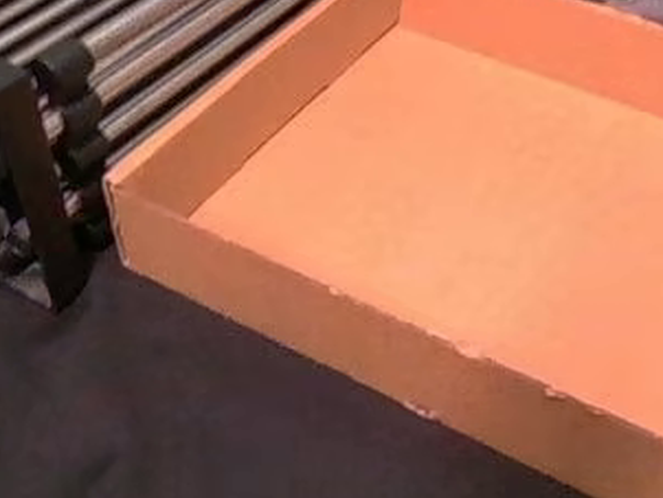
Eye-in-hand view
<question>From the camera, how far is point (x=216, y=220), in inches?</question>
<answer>12.7 in, roughly.</answer>
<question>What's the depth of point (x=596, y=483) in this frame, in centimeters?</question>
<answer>Its depth is about 23.8 cm.</answer>
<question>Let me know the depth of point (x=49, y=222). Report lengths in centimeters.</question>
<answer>Depth: 26.7 cm.</answer>
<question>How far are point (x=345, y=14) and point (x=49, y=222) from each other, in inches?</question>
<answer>About 6.6 in, straight-line.</answer>
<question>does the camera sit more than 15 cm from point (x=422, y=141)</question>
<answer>Yep.</answer>
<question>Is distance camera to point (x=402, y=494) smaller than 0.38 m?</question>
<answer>Yep.</answer>
